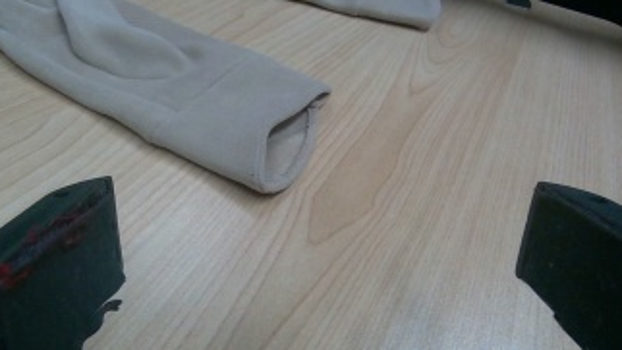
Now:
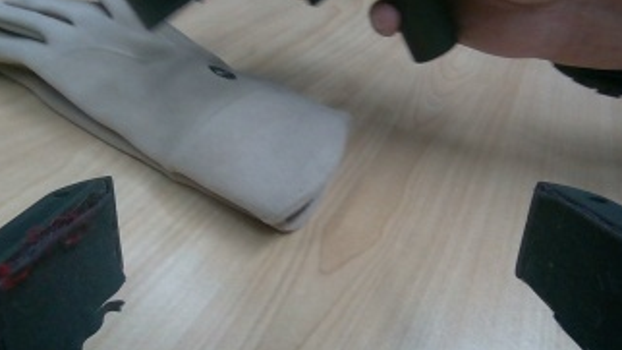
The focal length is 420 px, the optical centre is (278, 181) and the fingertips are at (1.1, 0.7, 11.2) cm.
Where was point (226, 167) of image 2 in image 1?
[213, 140]
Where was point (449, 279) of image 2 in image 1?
[443, 250]
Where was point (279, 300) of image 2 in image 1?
[265, 271]
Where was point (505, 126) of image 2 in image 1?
[503, 95]
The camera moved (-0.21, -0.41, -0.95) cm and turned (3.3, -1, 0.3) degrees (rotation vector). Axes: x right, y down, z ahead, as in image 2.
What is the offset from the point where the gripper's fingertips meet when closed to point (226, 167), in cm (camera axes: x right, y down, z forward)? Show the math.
Same point in image 1: (213, 140)
Lens distortion: small
Without the rotation = (213, 140) rotated by (-3.3, 1, -0.3) degrees = (221, 165)
Disparity in x = 221 - 226 = -5 px, too small to triangulate
Depth by eye ≈ 17.6 cm
Right of the camera = (x - centre x) * depth / focal length = (226 - 278) * 17.6 / 420 = -2.2 cm
Down from the camera = (y - centre y) * depth / focal length = (167 - 181) * 17.6 / 420 = -0.6 cm
From the fingertips = (right, down, depth) - fingertips = (-2.2, -0.6, 17.6) - (1.1, 0.7, 11.2) = (-3.3, -1.3, 6.4) cm
Would closing now pinch that exact spot? no
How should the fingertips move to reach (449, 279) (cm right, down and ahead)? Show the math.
Same point in image 1: (443, 250)
Lens distortion: small
Without the rotation = (443, 250) rotated by (-3.3, 1, -0.3) degrees = (454, 275)
Disparity in x = 454 - 449 = 5 px, too small to triangulate
Depth by eye ≈ 16.7 cm
Right of the camera = (x - centre x) * depth / focal length = (449 - 278) * 16.7 / 420 = 6.8 cm
Down from the camera = (y - centre y) * depth / focal length = (279 - 181) * 16.7 / 420 = 3.9 cm
From the fingertips = (right, down, depth) - fingertips = (6.8, 3.9, 16.7) - (1.1, 0.7, 11.2) = (5.7, 3.2, 5.5) cm
Would closing now pinch that exact spot? no
